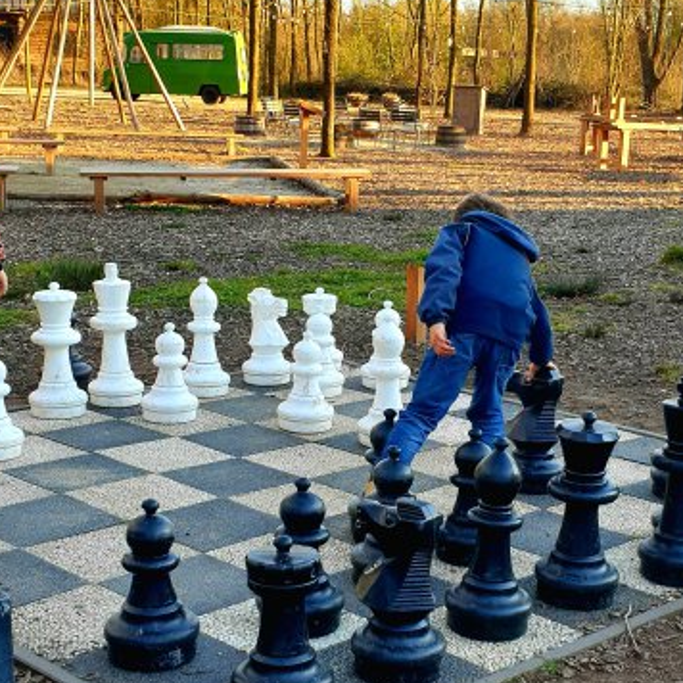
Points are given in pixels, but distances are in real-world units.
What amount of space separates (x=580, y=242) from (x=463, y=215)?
7.31 meters

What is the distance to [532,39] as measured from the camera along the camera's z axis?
22367mm

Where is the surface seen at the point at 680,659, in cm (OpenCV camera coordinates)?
(89, 83, 329)

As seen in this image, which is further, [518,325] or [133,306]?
[133,306]

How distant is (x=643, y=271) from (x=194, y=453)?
5.79 metres

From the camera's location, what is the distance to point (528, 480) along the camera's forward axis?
4.46 meters

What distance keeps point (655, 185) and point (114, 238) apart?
29.0ft

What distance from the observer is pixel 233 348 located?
22.4 feet

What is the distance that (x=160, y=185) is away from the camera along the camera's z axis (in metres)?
15.0

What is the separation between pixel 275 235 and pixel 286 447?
6619mm

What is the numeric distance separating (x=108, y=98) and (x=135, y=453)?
30.5 metres

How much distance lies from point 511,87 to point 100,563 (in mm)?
34110

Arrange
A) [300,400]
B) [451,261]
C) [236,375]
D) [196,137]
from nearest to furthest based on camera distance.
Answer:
[451,261] → [300,400] → [236,375] → [196,137]

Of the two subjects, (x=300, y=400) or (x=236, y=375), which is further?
(x=236, y=375)

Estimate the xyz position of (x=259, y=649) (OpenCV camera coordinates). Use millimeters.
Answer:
(-186, 701, 2858)

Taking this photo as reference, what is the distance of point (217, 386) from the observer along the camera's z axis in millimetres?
5754

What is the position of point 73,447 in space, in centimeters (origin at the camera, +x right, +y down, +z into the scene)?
(-105, 42, 494)

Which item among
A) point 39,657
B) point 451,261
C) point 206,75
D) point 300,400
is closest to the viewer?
point 39,657

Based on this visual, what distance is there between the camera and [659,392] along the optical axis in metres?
6.13

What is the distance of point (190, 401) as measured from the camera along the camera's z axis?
17.5 ft

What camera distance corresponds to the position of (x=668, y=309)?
8179 millimetres

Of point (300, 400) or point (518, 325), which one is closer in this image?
point (518, 325)

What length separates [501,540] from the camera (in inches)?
130
